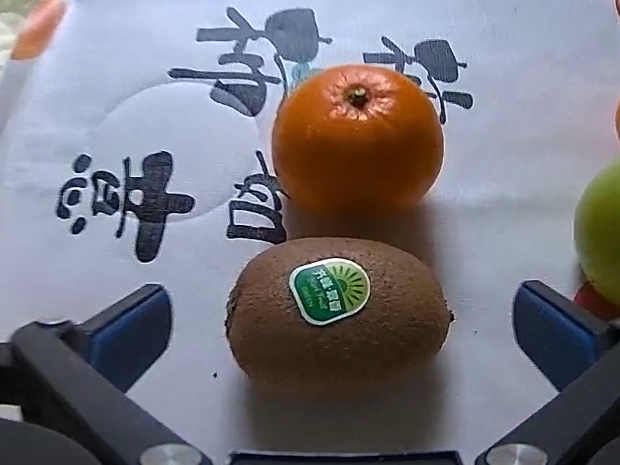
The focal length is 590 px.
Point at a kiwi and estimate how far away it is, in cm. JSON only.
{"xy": [364, 317], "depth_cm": 15.2}
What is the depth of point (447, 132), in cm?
23.8
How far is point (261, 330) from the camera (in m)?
0.15
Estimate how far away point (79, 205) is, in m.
0.21
